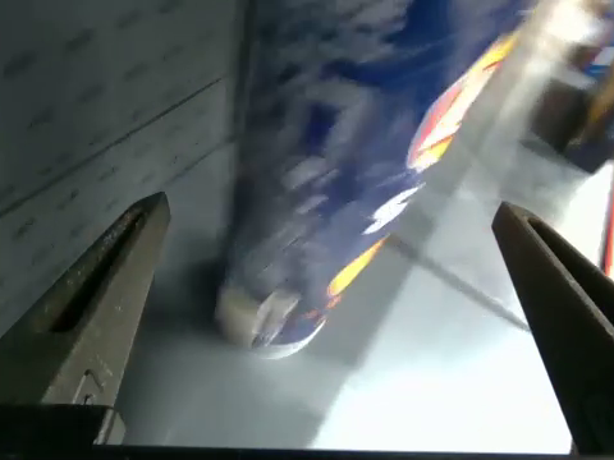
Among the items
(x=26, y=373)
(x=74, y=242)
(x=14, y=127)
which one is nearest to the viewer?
(x=26, y=373)

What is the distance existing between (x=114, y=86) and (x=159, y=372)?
13.5 cm

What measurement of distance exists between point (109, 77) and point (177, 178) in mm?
91

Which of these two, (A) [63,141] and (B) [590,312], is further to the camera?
(A) [63,141]

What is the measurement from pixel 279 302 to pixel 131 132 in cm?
12.9

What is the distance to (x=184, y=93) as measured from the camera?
0.245 metres

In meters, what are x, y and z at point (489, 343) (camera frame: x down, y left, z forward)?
(0.066, -0.107, 0.245)

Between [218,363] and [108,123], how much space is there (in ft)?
0.422

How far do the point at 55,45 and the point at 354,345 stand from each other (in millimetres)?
190

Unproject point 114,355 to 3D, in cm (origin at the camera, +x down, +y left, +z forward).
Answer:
(2.8, 4.3, 9.1)

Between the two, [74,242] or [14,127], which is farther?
[74,242]

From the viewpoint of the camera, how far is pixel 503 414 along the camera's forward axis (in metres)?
0.221

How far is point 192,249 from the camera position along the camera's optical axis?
0.229 meters

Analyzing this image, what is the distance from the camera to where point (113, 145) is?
0.213 m

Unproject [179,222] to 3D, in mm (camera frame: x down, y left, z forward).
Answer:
(-4, 72, 236)

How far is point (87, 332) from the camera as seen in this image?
78 mm

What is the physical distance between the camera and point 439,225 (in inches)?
11.46

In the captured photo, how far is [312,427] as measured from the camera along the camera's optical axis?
0.190m

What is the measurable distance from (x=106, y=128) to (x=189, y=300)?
0.095 meters

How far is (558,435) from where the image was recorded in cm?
22.2

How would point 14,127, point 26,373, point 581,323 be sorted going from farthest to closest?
point 14,127
point 581,323
point 26,373

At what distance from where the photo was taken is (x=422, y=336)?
0.235 m

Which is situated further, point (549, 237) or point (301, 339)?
point (301, 339)
